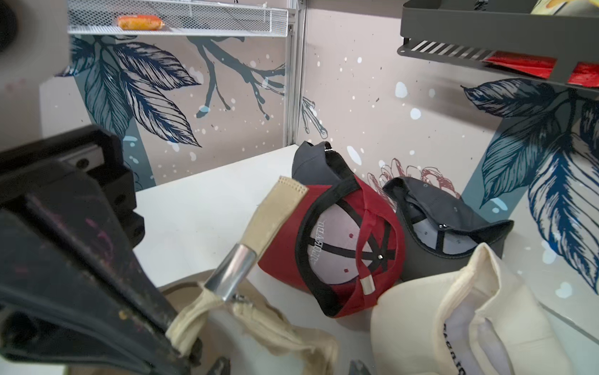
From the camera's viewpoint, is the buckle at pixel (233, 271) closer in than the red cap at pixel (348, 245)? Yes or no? yes
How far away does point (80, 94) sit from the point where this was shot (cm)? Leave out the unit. 49
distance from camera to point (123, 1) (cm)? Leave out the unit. 42
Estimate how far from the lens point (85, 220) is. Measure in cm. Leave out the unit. 9
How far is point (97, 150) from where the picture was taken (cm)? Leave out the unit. 12
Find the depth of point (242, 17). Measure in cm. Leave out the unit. 58
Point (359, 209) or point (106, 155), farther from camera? point (359, 209)
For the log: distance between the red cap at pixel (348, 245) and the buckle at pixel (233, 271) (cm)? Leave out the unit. 40
